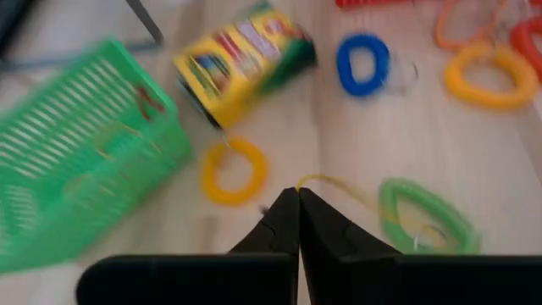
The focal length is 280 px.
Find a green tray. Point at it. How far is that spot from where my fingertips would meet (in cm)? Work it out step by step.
Where the fingertips would meet: at (298, 203), depth ≈ 11.0 cm
Green tray: at (89, 155), depth ≈ 23.8 cm
Ahead = object depth − fingertip depth = 23.8 − 11.0 = 12.8 cm
Right of the fingertips ≈ -17.1 cm
Down from the fingertips ≈ -1.9 cm
Distance = √(ahead² + right² + down²) = √(12.8² + (-17.1)² + (-1.9)²) = 21.4 cm
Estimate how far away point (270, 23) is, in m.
0.222
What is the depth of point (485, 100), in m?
0.179
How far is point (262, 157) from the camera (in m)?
0.198
